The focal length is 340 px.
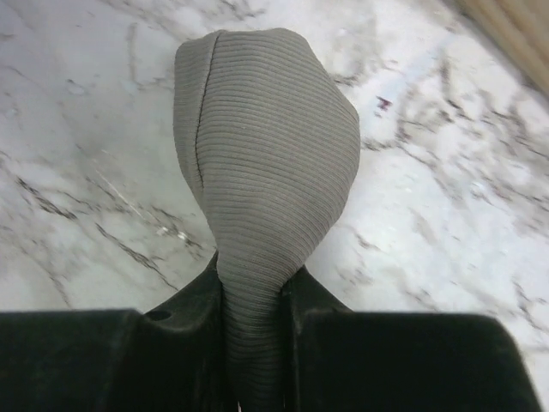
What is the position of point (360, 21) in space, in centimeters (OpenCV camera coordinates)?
(3.9, -8.8, 15.6)

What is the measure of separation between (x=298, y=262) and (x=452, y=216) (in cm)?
9.5

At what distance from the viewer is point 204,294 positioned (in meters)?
0.089

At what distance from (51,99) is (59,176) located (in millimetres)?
35

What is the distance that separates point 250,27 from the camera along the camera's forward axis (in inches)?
6.03

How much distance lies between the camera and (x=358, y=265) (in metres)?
0.161

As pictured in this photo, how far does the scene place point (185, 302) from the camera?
0.273 feet

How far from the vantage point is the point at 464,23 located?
0.518ft

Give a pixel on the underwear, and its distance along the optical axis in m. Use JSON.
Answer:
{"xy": [267, 146], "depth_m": 0.110}

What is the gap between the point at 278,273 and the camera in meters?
0.103

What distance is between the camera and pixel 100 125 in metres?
0.152

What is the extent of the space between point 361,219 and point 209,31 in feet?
0.366

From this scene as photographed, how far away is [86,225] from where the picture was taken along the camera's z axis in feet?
0.503

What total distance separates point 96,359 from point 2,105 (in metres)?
0.169

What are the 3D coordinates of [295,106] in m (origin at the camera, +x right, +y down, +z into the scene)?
(0.006, -0.034, 0.113)
